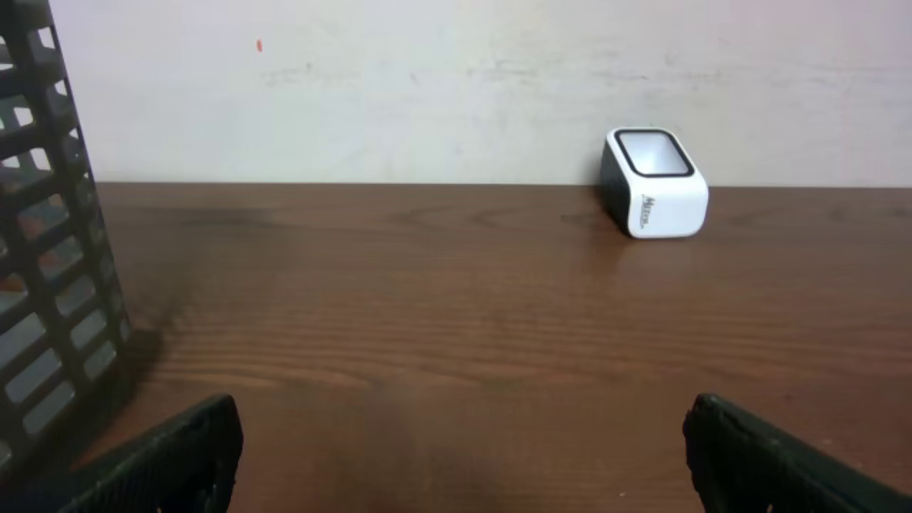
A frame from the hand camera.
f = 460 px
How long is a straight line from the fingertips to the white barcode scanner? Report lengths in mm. 445
